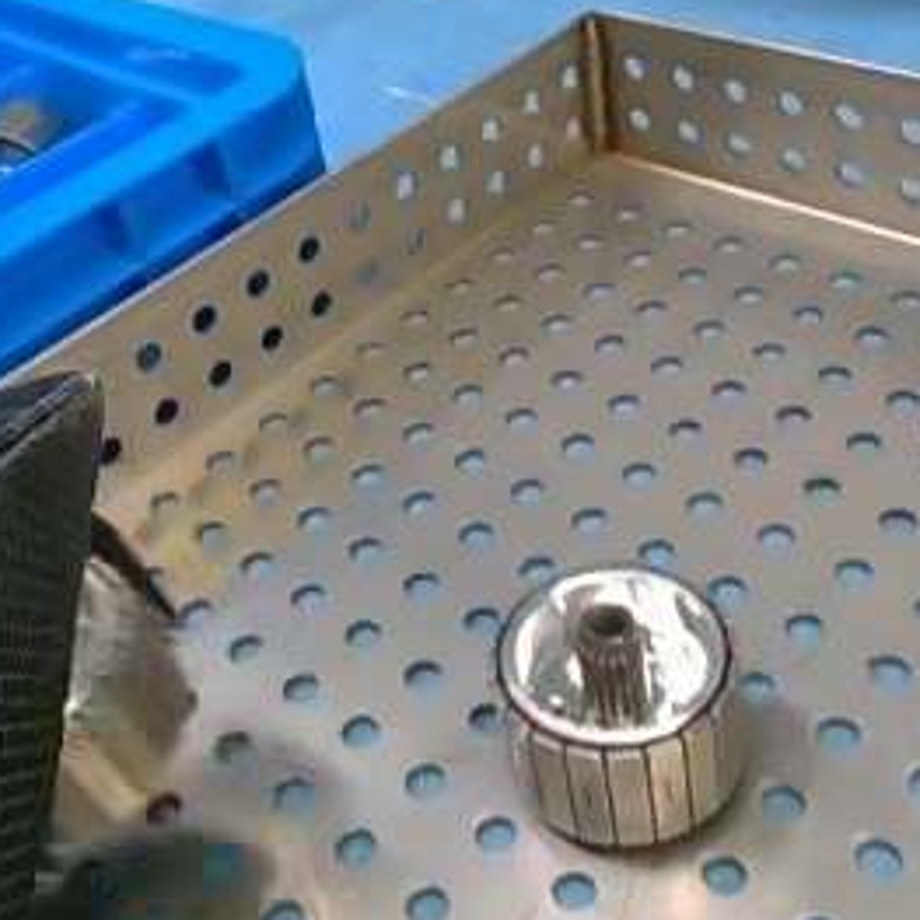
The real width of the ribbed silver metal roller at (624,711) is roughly 31mm.
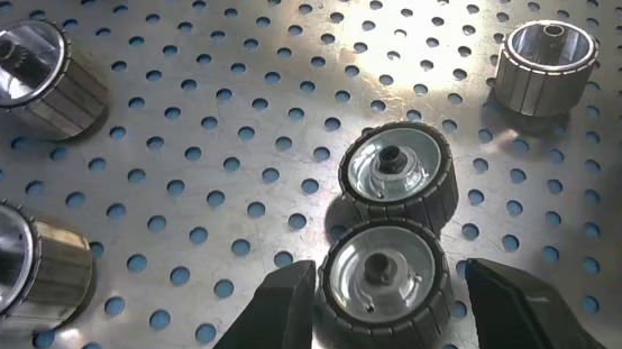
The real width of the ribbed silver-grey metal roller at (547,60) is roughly 34mm.
